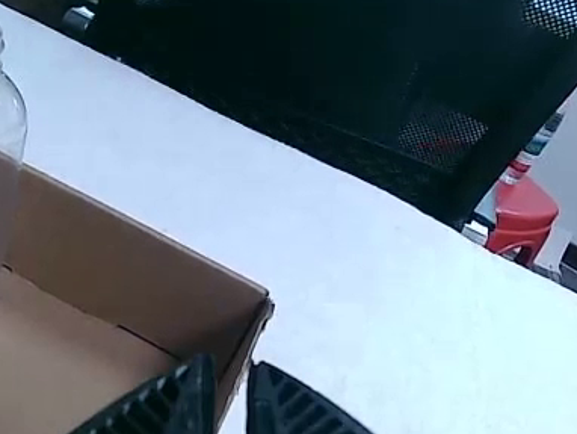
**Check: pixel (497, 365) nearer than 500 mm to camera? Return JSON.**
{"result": true}

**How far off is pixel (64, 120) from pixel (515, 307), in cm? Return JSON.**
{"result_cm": 29.1}

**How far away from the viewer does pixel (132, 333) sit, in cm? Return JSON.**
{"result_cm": 28.0}

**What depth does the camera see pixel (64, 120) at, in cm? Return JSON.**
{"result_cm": 39.6}

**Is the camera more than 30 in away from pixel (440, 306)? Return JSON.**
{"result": false}

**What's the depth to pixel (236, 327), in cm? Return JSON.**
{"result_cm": 26.1}

